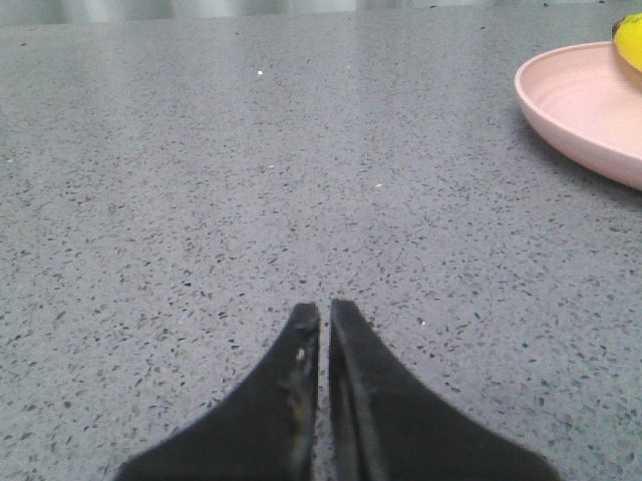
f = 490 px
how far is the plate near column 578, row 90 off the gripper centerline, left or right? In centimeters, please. 17.8 to the right
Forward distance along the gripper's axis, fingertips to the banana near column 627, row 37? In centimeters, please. 25.0
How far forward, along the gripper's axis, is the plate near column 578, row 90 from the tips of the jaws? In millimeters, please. 248
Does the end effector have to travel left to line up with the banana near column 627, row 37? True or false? false
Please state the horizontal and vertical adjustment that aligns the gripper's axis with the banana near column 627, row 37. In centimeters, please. 20.5 to the right; 7.0 up
